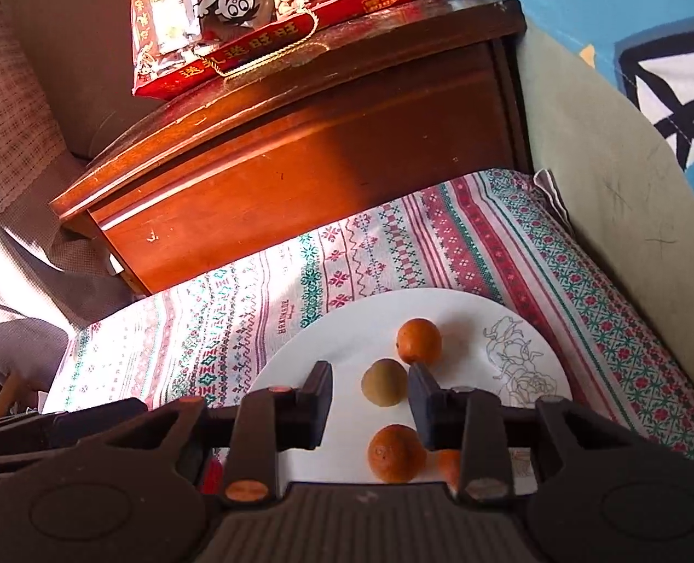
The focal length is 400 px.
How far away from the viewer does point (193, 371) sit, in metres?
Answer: about 0.323 metres
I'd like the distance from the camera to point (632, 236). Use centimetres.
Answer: about 20.1 centimetres
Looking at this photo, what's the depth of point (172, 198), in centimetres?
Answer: about 37.1 centimetres
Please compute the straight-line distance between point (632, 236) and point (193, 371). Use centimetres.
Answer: about 34.1 centimetres
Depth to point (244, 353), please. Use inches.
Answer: about 12.4 inches
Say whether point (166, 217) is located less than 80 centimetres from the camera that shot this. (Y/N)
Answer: Y
